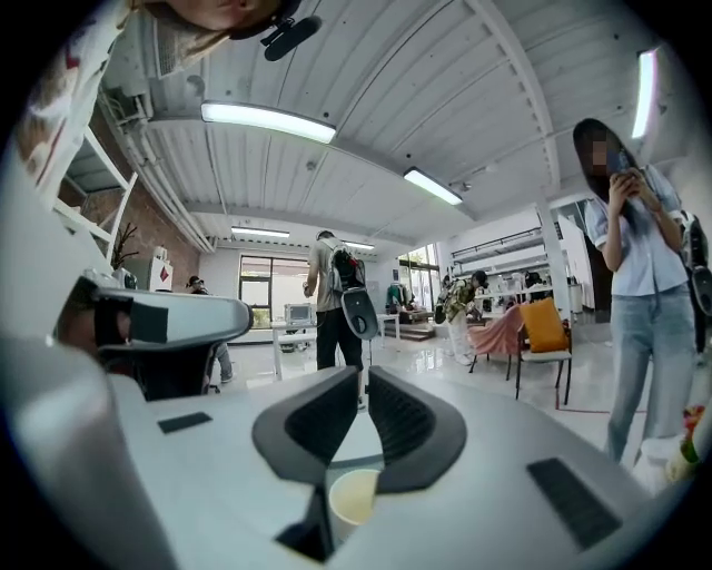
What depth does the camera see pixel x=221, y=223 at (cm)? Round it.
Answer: 310 cm
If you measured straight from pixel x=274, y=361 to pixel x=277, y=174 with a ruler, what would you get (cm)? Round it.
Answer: 330 cm
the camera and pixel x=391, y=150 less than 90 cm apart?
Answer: No
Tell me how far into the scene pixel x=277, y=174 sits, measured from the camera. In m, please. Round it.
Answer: 2.08 m
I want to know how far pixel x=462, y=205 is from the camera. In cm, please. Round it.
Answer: 299 cm
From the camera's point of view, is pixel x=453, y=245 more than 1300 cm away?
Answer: No
